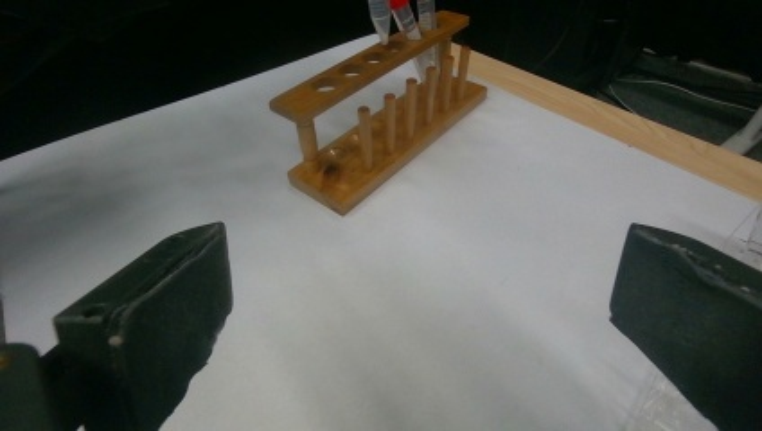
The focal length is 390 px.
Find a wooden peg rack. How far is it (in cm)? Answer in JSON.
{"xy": [342, 171], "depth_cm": 34.1}
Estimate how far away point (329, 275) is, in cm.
28.2
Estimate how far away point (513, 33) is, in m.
1.427
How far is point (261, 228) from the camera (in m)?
0.317
